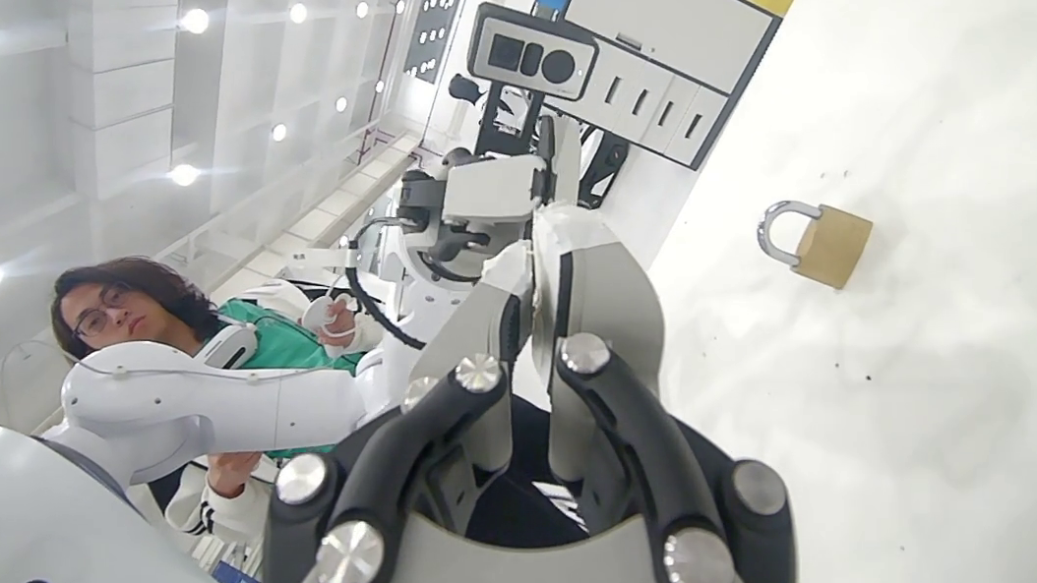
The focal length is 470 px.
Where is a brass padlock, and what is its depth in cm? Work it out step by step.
Location: (832, 243)
Edge pixels: (797, 274), (823, 205)
Apparent span = √((823 - 797)² + (274 - 205)²) = 74 px
Real span ≈ 4.4 cm
Distance from the camera = focal length × real span / apparent span = 470 × 4.4 / 74 = 27.9 cm
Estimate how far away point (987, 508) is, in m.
0.167
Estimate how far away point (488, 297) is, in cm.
11.1
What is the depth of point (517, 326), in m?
0.111
